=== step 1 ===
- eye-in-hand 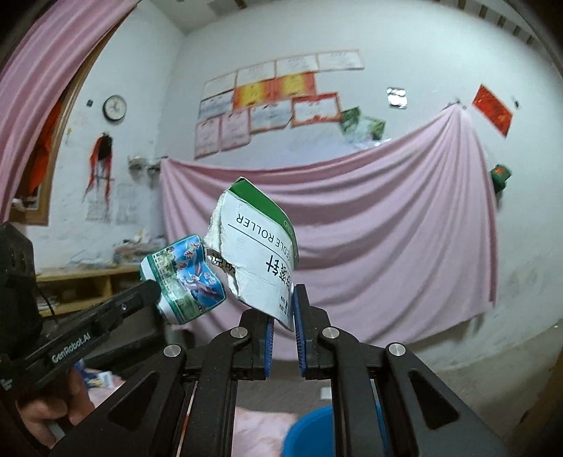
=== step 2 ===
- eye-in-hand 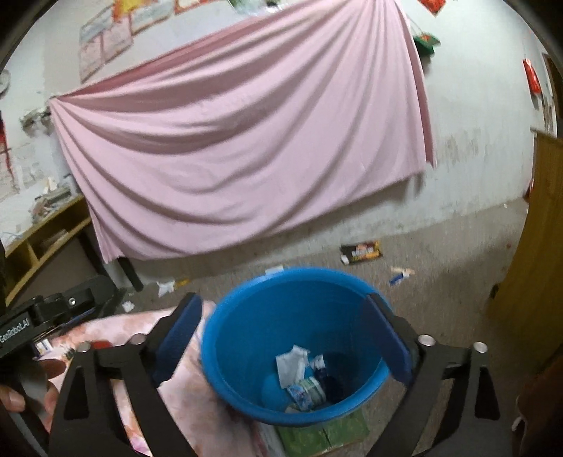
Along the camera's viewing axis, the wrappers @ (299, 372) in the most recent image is 41.0 centimeters out.
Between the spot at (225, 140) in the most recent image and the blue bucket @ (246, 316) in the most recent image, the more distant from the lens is the spot at (225, 140) in the most recent image.
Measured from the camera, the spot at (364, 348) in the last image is 31.5 centimeters away.
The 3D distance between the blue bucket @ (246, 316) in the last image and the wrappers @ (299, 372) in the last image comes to 20.3 centimeters.
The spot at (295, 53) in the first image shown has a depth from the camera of 108.8 centimeters.
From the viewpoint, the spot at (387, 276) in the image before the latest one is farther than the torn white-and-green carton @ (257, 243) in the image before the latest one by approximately 79.5 centimeters.
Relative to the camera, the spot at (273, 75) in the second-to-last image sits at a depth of 112.7 centimeters.
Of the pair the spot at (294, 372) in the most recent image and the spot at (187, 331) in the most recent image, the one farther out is the spot at (294, 372) in the most recent image.
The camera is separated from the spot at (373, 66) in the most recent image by 65.6 centimeters.
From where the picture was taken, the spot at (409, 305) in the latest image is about 71.9 centimeters away.
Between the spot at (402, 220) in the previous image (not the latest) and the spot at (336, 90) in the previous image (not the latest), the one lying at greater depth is the spot at (336, 90) in the previous image (not the latest).
